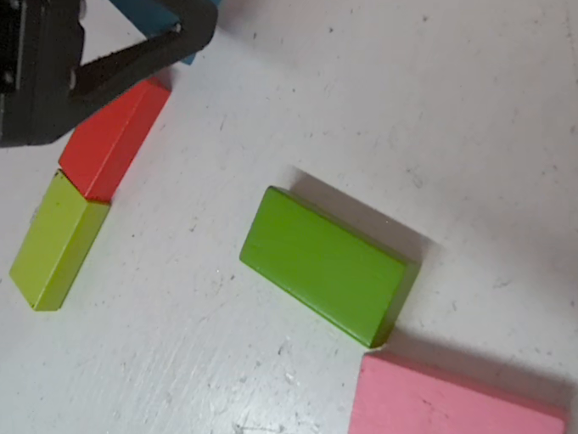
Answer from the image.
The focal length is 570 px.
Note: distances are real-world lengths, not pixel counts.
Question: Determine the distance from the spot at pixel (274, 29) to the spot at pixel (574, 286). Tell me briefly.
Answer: approx 14.4 cm

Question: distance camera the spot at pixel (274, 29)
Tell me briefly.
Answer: The camera is 23.6 cm from the spot at pixel (274, 29).

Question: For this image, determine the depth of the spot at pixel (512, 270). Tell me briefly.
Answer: The camera is 18.2 cm from the spot at pixel (512, 270).

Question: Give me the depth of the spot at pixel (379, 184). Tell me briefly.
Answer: Its depth is about 20.6 cm.

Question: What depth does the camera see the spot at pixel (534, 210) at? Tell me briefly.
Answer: The camera is 18.0 cm from the spot at pixel (534, 210).

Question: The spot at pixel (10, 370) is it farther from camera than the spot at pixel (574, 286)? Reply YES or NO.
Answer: YES

